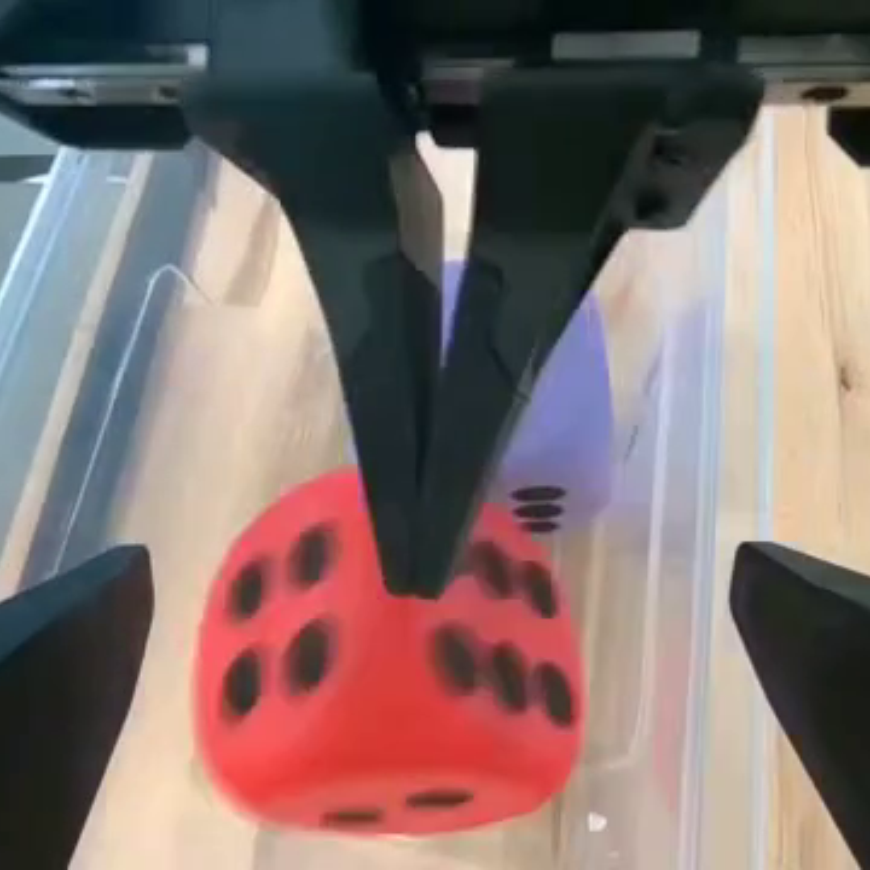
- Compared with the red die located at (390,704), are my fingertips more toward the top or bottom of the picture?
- top
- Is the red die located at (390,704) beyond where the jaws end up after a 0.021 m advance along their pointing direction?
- no
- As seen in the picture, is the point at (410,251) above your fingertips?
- yes
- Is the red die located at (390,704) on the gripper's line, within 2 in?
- yes
